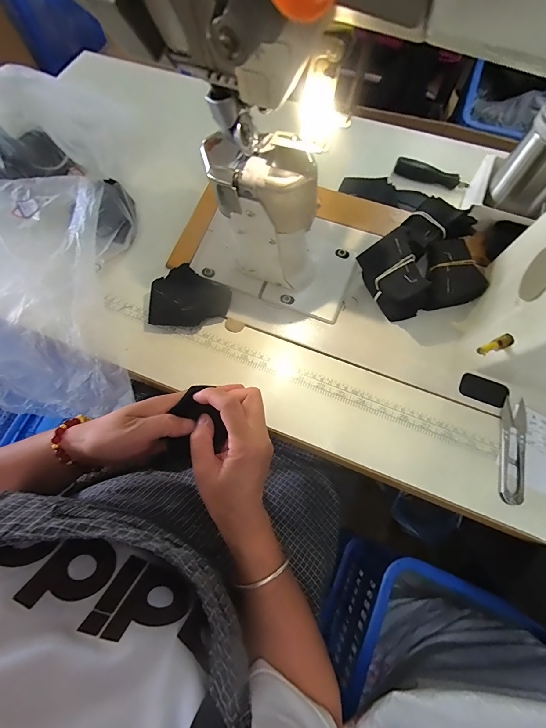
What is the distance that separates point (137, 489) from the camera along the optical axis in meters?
0.425

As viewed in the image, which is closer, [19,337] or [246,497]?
[246,497]

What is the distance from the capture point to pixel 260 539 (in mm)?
304

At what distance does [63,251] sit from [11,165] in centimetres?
19.7

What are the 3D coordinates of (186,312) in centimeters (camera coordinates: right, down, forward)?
(-10.6, -6.3, 40.1)

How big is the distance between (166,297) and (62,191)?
20.2 centimetres

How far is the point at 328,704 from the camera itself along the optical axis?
11.88 inches

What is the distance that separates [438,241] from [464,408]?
19.9 centimetres

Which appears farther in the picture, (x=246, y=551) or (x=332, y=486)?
(x=332, y=486)

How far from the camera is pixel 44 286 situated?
0.426m

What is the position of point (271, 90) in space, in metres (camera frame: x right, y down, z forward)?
(-0.001, -0.142, 0.171)

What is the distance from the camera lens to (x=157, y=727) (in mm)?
173

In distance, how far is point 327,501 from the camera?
0.511 meters

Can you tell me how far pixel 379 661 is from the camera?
0.581 meters

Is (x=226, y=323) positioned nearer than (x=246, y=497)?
No

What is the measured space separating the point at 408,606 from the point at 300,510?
33.9 centimetres

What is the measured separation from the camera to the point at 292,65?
6.25 inches

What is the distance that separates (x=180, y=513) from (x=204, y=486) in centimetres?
15.6

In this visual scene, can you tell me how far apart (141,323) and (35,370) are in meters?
0.162

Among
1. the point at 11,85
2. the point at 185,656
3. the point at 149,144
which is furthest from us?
the point at 149,144

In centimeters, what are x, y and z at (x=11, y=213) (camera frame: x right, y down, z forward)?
(-31.7, -18.2, 39.9)

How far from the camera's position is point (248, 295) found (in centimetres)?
43.7

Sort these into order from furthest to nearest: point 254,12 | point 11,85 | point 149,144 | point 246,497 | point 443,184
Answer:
point 149,144 > point 443,184 > point 11,85 > point 246,497 > point 254,12
